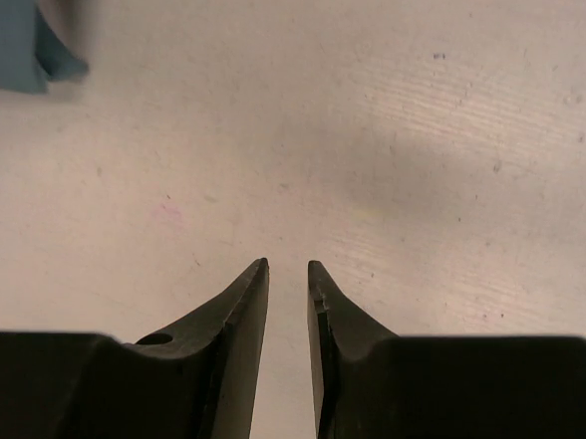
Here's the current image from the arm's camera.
- From the camera, how far is the surface at (293, 94) in centimeters? Round it. Answer in JSON.
- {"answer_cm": 27}
- Range to the surface at (70, 302) in centimeters? Round it. Answer in JSON.
- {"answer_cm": 36}
- how far the surface at (434, 325) from the surface at (376, 125)
Report lengths in centimeters. Round it. Answer in JSON.
- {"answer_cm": 14}
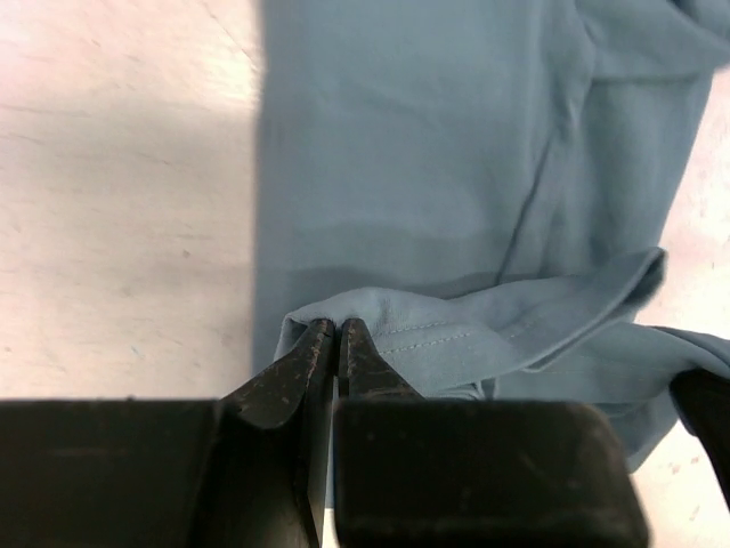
- From the camera, how far is the surface at (351, 394) in centimeters? Round it. Answer in JSON.
- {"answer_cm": 8}
- Range to the surface at (405, 86) in centimeters? Round it. Answer in JSON.
- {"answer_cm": 20}
- how far the surface at (212, 142) from the surface at (420, 80)
Report lengths in centimeters. Round it. Answer in JSON.
- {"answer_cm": 9}
